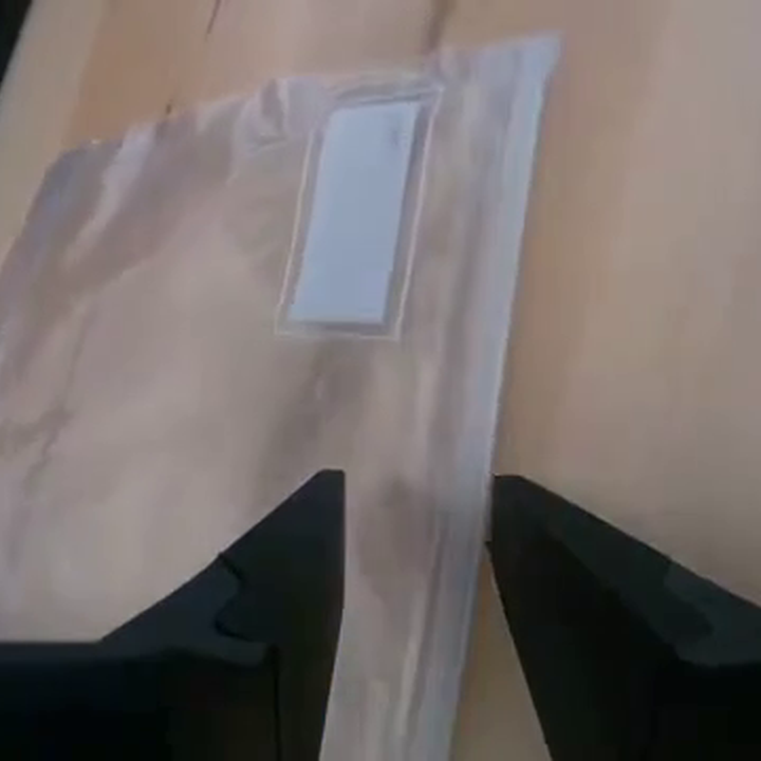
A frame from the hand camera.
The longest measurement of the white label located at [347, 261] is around 0.044 meters.
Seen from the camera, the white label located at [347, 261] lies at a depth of 0.128 meters.
